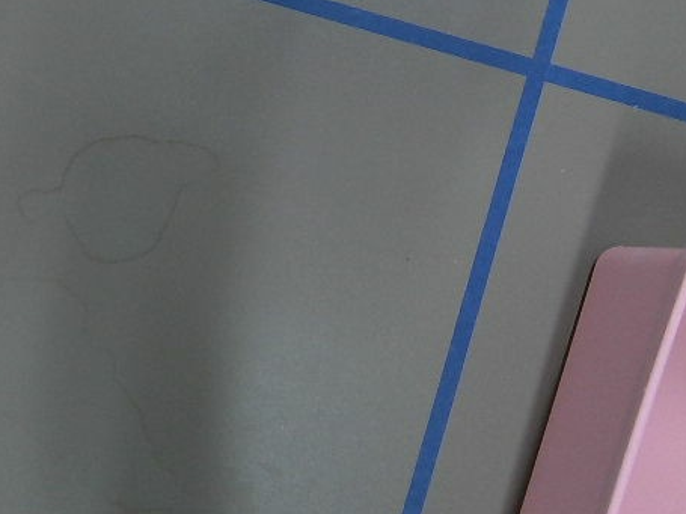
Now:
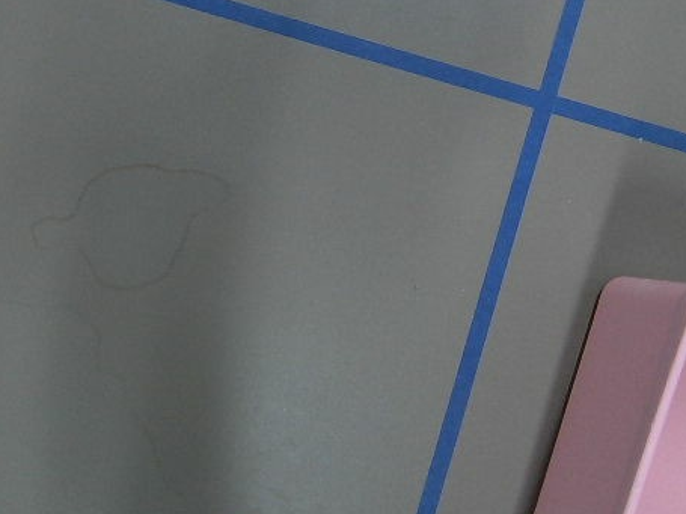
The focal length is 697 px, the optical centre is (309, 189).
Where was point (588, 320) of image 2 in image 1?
[583, 291]
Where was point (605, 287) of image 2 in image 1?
[600, 256]
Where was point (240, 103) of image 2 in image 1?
[228, 72]
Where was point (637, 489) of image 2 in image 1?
[631, 454]
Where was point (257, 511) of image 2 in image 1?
[248, 486]
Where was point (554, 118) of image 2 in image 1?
[547, 86]
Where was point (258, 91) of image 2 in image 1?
[246, 60]
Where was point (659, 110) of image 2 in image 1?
[654, 78]
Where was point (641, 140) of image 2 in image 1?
[636, 108]
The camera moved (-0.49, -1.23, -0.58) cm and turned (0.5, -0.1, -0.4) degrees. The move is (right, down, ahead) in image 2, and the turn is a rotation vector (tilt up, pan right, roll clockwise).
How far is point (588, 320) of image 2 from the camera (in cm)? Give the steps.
In image 1: (583, 291)
Lens distortion: small
Without the rotation = (583, 291) rotated by (-0.5, 0.1, 0.4) degrees = (584, 299)
Parallax in y = 299 - 320 = -21 px
Pixels from centre = 299 - 189 = 110 px
Depth = (focal length * move down - pixels from centre * move ahead) / parallax = (697 * (-1.23) - 110 * (-0.58)) / (-21) = (-857.31 - (-63.8)) / (-21) = -793.51 / (-21) = 37.8 cm
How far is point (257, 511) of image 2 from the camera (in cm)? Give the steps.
In image 1: (248, 486)
Lens distortion: small
Without the rotation = (248, 486) rotated by (-0.5, 0.1, 0.4) degrees = (247, 493)
Parallax in y = 493 - 511 = -18 px
Pixels from centre = 493 - 189 = 304 px
Depth = (focal length * move down - pixels from centre * move ahead) / parallax = (697 * (-1.23) - 304 * (-0.58)) / (-18) = (-857.31 - (-176.32)) / (-18) = -680.99 / (-18) = 37.8 cm
